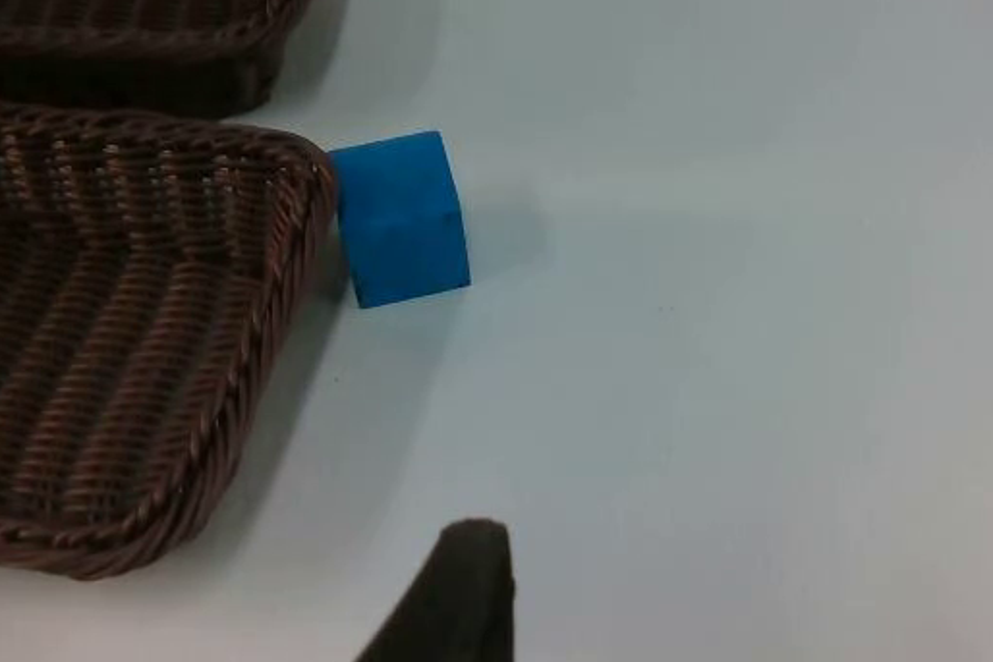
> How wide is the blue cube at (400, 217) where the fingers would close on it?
Just about 4.7 cm.
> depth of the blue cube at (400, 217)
Maybe 46.9 cm.
